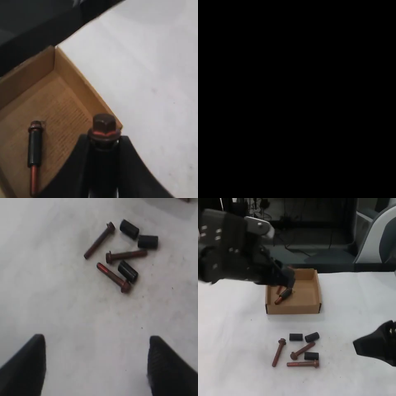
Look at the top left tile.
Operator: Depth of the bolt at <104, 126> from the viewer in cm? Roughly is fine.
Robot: 10
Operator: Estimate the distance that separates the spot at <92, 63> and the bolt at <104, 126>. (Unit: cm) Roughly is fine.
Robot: 22
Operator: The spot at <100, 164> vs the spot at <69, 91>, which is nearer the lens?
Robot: spot at <100, 164>
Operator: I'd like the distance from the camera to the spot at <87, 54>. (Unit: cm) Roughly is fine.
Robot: 32
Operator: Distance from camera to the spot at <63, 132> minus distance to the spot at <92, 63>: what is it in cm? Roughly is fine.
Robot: -6
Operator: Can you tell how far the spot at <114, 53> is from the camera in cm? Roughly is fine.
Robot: 33
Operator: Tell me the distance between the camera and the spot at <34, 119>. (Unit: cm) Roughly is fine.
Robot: 25
